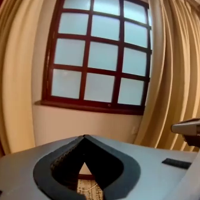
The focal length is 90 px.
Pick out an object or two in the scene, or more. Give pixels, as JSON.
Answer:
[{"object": "window", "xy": [100, 52]}]

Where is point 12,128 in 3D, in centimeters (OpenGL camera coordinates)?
(-54.0, -19.8, -40.0)

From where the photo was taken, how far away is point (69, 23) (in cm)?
54.1

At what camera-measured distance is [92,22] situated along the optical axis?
0.57 meters

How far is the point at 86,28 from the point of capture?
57.5 cm

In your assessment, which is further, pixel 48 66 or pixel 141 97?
pixel 141 97

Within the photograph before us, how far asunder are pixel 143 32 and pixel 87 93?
0.76 metres

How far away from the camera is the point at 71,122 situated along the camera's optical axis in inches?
27.73

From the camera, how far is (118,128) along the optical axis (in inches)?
31.28

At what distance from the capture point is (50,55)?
56.8 cm

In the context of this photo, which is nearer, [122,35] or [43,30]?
[43,30]

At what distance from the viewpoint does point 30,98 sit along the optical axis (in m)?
0.52

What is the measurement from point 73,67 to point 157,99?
2.235 feet

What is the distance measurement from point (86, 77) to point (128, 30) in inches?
21.77

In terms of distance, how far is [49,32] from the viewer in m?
0.52

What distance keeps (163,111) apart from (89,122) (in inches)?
23.17

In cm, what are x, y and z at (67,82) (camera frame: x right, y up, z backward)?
(-24.7, 13.4, -64.9)
